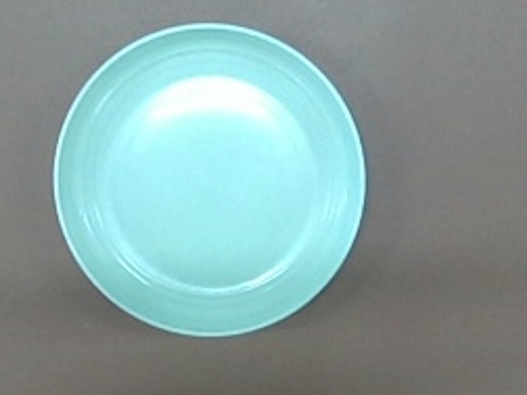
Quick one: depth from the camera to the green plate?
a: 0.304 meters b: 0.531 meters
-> b
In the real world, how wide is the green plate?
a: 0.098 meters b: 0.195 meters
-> b
